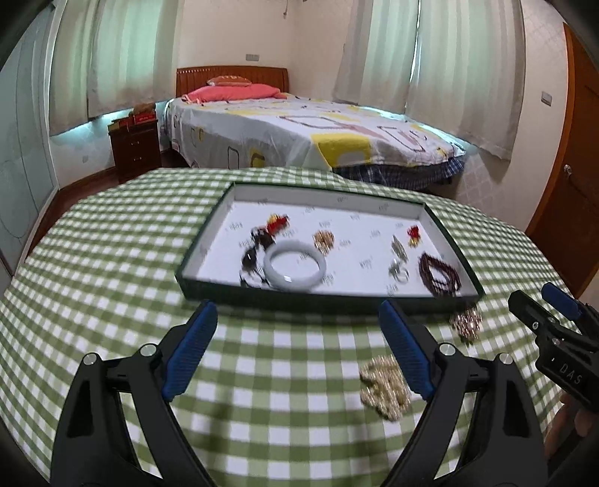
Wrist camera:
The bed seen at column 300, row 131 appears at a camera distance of 55 cm.
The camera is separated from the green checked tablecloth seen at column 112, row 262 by 23 cm.
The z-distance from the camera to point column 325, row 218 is 35 cm.
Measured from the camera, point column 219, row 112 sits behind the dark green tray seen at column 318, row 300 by 67 cm.
